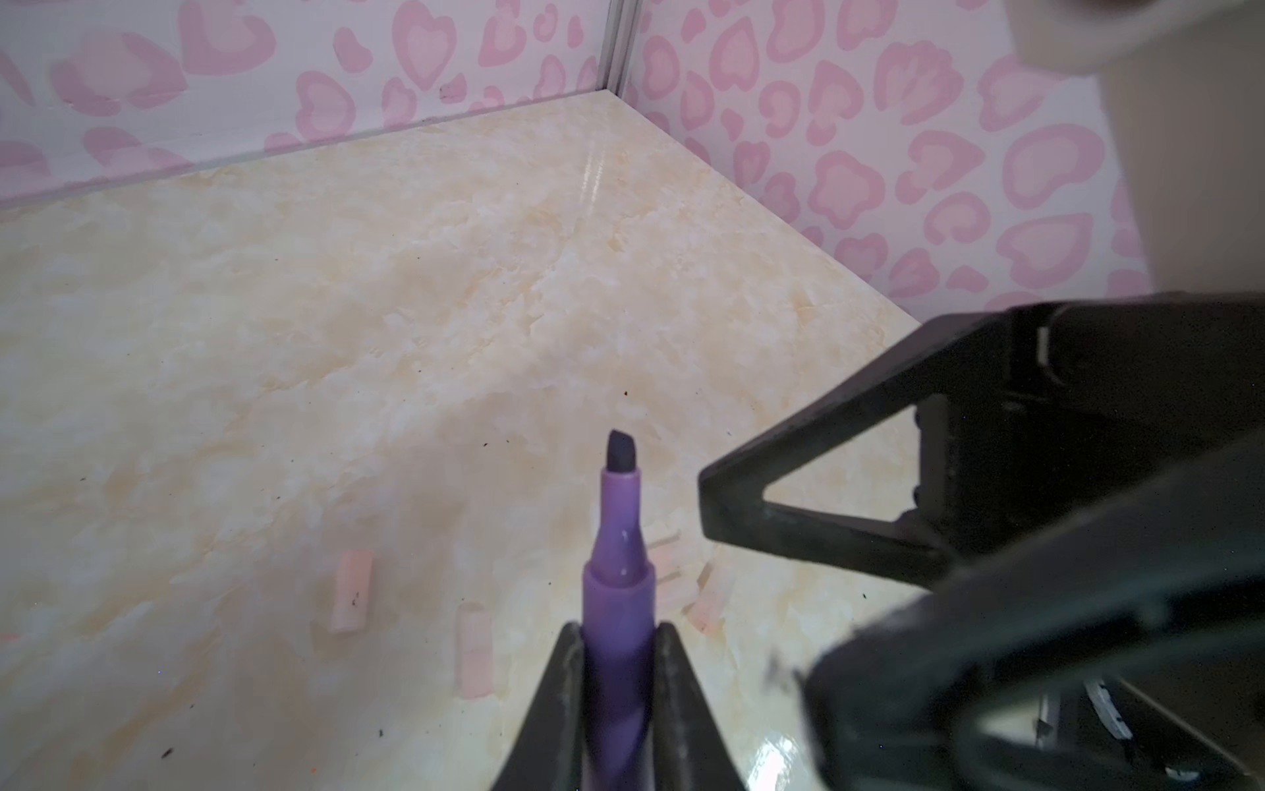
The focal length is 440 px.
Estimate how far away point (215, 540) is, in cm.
23.0
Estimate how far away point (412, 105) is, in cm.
50.0
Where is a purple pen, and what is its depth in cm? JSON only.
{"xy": [617, 569], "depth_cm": 8.4}
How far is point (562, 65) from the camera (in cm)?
61.2
